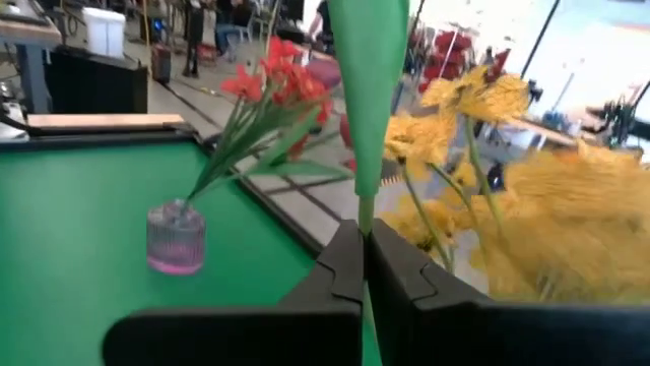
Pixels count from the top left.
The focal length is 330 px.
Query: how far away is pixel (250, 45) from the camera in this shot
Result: 480.8 cm.
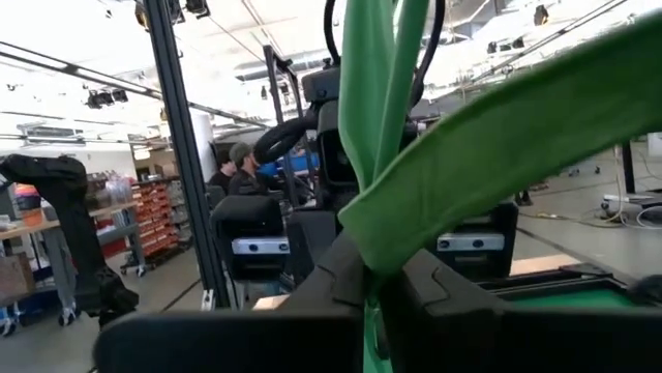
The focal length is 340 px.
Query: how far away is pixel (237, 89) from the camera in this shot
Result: 484.8 cm.
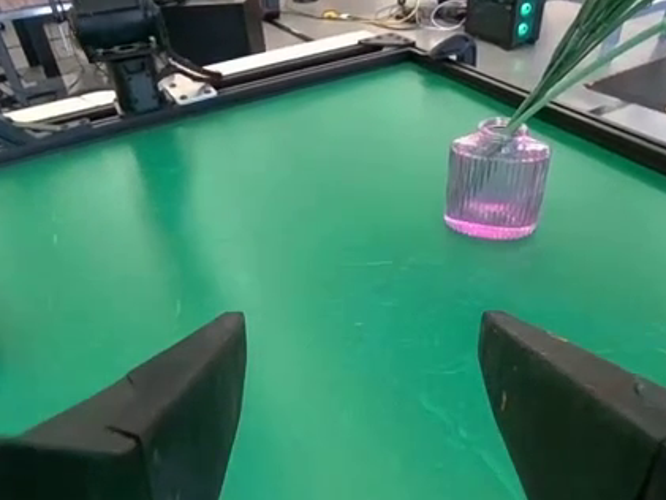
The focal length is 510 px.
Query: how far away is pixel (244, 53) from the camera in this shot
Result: 242.1 cm.
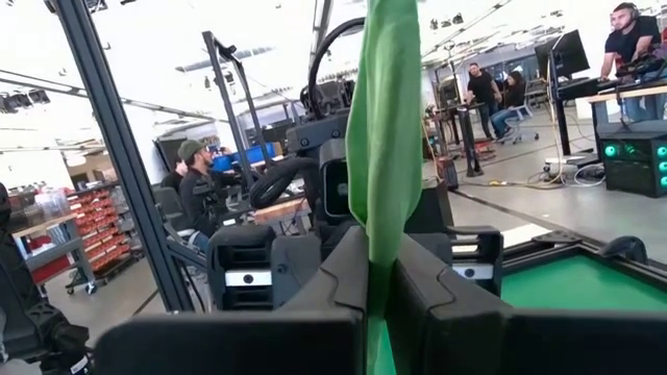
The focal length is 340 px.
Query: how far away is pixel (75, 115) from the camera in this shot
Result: 447.3 cm.
